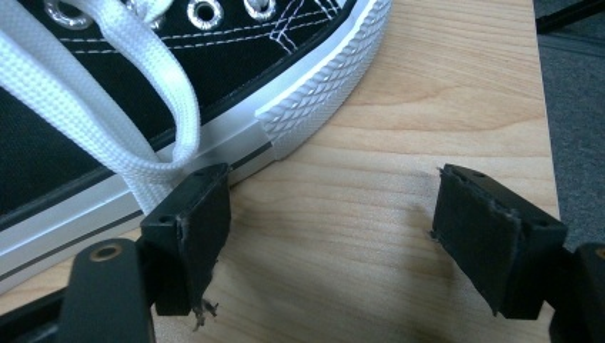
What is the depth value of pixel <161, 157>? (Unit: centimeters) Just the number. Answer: 8.5
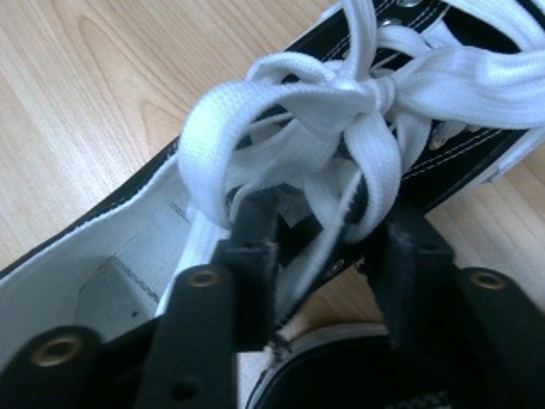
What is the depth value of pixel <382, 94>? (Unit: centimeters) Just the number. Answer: 7.5
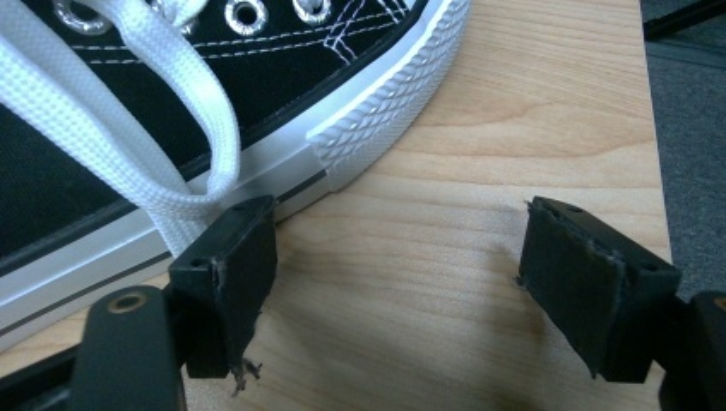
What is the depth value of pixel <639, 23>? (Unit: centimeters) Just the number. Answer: 15.8
